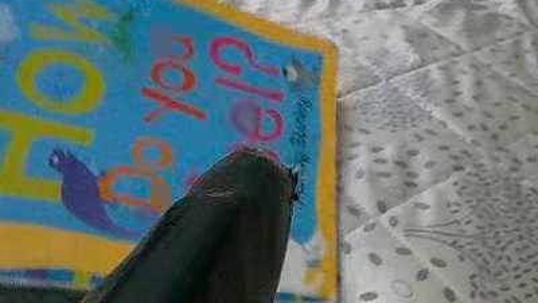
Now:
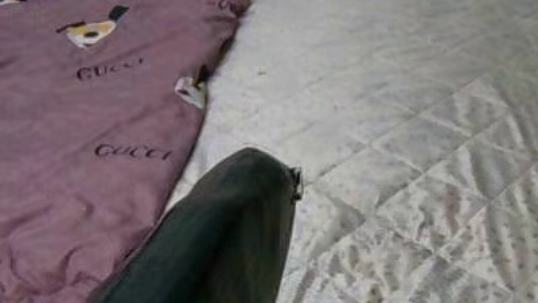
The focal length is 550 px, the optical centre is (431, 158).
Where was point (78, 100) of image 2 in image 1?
out of view
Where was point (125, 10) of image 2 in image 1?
out of view
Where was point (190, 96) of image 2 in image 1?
out of view
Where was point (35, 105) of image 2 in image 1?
out of view
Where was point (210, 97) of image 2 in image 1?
out of view
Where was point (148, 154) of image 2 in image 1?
out of view
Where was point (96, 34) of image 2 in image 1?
out of view
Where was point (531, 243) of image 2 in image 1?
out of view
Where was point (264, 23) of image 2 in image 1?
out of view
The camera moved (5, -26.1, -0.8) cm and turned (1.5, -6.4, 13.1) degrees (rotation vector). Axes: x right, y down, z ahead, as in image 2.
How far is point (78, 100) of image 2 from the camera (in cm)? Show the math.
Same point in image 1: out of view, so can't triangulate
Estimated depth ≈ 78.2 cm
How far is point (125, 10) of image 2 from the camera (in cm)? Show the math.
Same point in image 1: out of view, so can't triangulate
Estimated depth ≈ 99.1 cm
